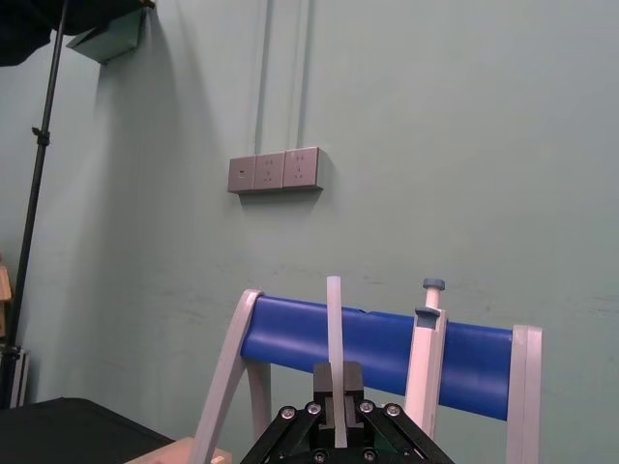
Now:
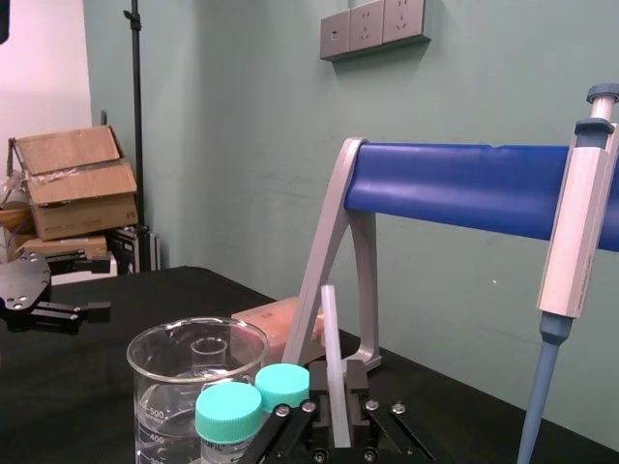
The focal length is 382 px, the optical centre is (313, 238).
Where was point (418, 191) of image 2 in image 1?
[305, 346]
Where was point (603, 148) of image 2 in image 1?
[433, 329]
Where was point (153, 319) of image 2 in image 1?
out of view
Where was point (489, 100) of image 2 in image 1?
[370, 243]
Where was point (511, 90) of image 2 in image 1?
[386, 237]
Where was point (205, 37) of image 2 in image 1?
[116, 154]
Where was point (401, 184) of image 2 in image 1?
[291, 337]
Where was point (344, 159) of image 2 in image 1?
[243, 308]
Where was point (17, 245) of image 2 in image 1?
out of view
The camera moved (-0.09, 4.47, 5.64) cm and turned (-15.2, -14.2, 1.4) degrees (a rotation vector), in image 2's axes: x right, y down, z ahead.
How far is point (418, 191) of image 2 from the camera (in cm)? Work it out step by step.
In image 1: (305, 346)
Lens distortion: small
Corrected for the turn = (305, 346) rotated by (15.2, 14.2, -1.4) degrees = (402, 242)
Disparity in y = 242 - 191 = 51 px
Pixels from centre = 242 - 238 = 4 px
Depth = (focal length * move down - pixels from centre * move ahead) / disparity = (382 * 4.47 - 4 * 5.64) / 51 = (1707.54 - 22.56) / 51 = 1684.98 / 51 = 33.0 cm
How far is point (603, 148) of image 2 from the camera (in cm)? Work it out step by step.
In image 1: (433, 329)
Lens distortion: small
Corrected for the turn = (433, 329) rotated by (15.2, 14.2, -1.4) degrees = (545, 226)
Disparity in y = 226 - 148 = 78 px
Pixels from centre = 226 - 238 = -12 px
Depth = (focal length * move down - pixels from centre * move ahead) / disparity = (382 * 4.47 - (-12) * 5.64) / 78 = (1707.54 - (-67.68)) / 78 = 1775.22 / 78 = 22.8 cm
